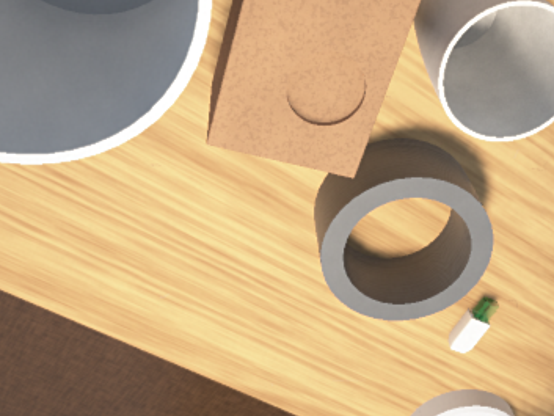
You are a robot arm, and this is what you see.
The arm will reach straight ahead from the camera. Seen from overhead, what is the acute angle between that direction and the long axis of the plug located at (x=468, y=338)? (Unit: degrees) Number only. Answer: 30
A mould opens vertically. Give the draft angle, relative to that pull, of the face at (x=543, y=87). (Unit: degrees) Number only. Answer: 2
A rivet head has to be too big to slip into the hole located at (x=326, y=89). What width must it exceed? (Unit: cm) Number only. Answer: 3.7
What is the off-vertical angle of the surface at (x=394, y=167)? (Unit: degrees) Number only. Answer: 0
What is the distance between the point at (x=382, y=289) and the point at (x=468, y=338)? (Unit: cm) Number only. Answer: 9.7
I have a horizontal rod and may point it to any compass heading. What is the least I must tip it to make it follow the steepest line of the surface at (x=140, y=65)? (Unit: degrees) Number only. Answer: 88
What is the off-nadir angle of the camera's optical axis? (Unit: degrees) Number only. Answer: 32
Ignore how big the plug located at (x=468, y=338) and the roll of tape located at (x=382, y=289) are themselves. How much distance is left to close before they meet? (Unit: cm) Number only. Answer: 4.8
